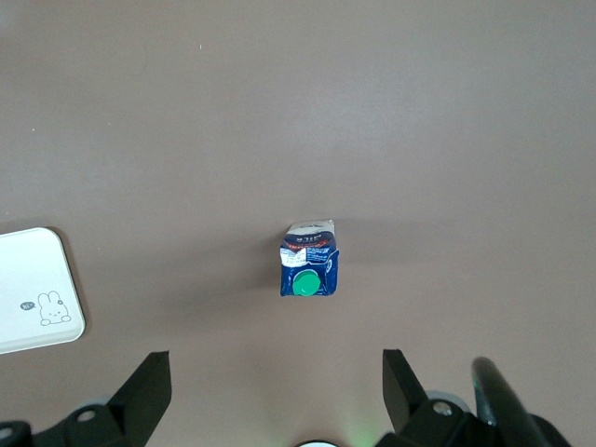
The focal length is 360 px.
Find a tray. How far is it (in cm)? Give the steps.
Position in the image: (33, 289)
Opposite edges: (23, 230), (44, 346)
Size in pixels = √((44 - 23)² + (346 - 230)²) = 118 px
Physical size ≈ 22.4 cm
Distance from the camera = focal length × physical size / size in pixels = 360 × 22.4 / 118 = 68.3 cm
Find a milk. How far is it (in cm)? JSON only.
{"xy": [309, 261], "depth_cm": 44.1}
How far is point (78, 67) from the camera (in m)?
0.60
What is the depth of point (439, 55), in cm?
57.9
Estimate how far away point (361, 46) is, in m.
0.58
